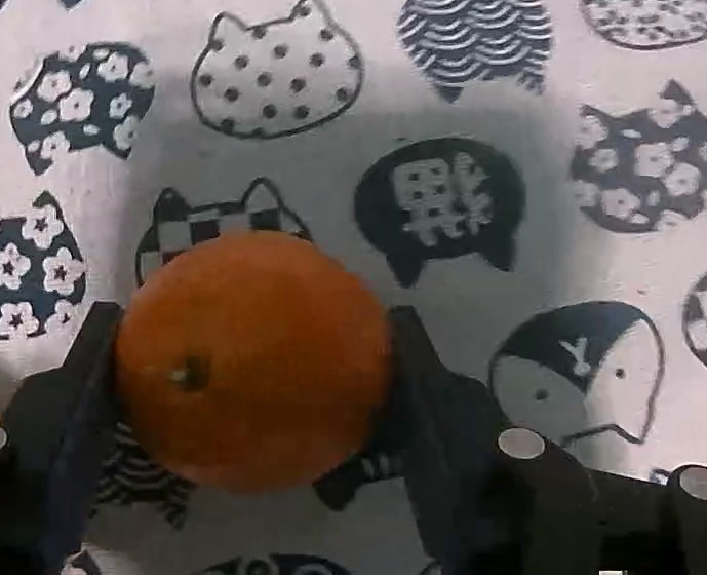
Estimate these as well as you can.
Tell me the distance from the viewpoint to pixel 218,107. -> About 145 mm.
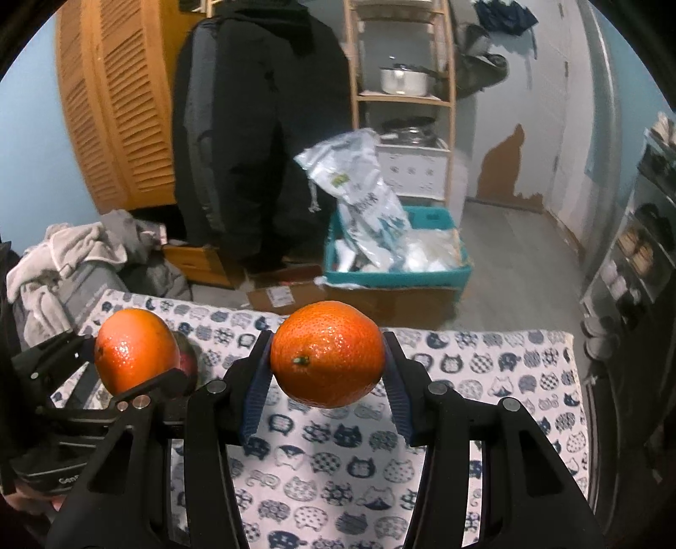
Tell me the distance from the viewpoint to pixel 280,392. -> About 360 mm.
